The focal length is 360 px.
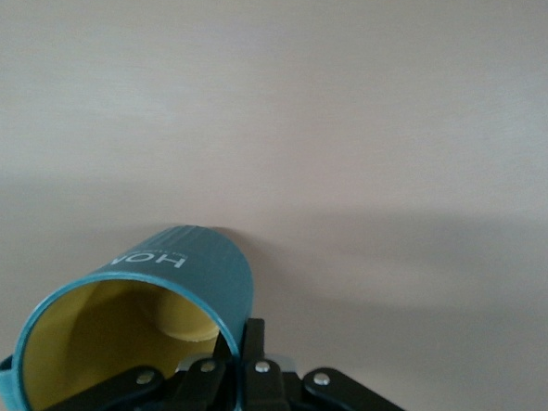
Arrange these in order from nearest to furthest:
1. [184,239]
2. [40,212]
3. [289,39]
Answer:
[184,239]
[289,39]
[40,212]

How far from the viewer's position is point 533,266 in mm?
228

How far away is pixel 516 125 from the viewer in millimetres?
218

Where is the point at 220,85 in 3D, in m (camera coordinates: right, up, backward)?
(-0.034, 0.075, -0.224)

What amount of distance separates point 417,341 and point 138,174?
0.707 ft

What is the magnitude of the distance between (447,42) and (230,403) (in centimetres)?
22.3

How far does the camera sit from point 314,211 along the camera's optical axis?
23.1cm

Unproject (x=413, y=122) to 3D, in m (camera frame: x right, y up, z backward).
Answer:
(0.085, 0.051, -0.221)

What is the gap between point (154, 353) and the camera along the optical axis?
0.631 feet

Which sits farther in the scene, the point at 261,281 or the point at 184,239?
the point at 261,281

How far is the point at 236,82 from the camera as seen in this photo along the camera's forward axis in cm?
22.3

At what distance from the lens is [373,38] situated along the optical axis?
21.6 centimetres

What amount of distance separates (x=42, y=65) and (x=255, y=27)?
13.9 centimetres

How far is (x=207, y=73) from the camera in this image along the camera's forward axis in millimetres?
223

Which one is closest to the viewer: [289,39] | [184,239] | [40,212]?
[184,239]

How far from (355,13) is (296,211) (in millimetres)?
124

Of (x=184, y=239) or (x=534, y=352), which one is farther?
(x=534, y=352)

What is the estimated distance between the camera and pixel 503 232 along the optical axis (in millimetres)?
226

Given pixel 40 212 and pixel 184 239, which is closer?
pixel 184 239

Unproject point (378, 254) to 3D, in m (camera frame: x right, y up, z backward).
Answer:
(0.068, -0.032, -0.232)

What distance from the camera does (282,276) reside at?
0.778 ft

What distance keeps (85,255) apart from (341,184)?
179 mm

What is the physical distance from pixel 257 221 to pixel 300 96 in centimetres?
8.3
